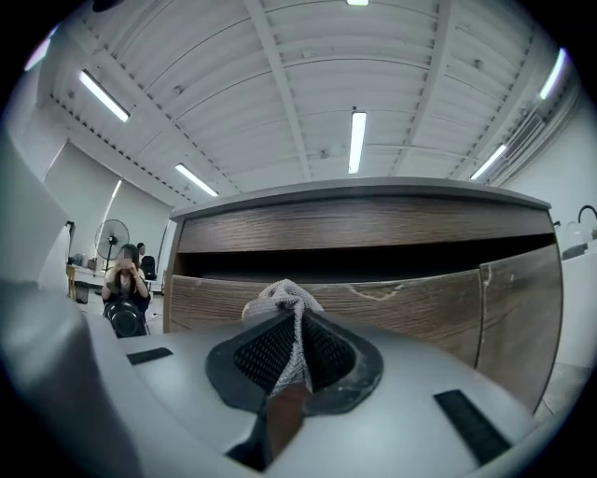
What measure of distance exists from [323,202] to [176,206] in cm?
499.6

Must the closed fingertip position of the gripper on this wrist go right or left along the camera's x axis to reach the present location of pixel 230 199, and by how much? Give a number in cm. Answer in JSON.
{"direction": "left", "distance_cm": 7.0}

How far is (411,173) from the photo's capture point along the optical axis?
2517mm

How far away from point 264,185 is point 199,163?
1.522 m

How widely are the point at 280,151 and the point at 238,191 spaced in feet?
5.470

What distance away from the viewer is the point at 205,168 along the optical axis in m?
2.408

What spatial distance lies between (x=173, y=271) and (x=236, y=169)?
3.187 m

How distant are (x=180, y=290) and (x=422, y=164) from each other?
3824 millimetres

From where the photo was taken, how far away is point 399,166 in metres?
2.230

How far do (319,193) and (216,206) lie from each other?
0.116 metres

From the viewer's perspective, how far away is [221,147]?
2075 millimetres

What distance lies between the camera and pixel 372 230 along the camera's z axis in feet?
0.369

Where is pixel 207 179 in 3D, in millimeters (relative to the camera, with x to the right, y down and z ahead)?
(-2111, -1389, 2732)

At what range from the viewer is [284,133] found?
194.3 centimetres

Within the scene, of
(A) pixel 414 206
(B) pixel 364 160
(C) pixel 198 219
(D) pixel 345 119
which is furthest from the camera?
(B) pixel 364 160

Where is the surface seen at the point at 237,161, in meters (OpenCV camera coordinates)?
(-1.247, -1.580, 2.449)

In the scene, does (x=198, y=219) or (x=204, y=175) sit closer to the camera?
(x=198, y=219)

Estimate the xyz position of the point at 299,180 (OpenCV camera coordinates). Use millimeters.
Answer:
(-8, -1377, 3091)

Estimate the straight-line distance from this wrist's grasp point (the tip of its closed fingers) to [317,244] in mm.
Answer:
56

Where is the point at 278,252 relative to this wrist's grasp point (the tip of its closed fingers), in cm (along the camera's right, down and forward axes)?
(-1.3, -4.2, 2.1)

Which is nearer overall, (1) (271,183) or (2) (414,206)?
(2) (414,206)

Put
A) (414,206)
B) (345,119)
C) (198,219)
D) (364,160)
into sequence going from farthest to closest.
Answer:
1. (364,160)
2. (345,119)
3. (198,219)
4. (414,206)

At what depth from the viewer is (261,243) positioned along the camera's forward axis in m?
0.130

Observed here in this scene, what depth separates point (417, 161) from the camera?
218.9 centimetres

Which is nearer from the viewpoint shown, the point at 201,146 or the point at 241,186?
the point at 201,146

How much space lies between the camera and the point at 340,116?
5.295ft
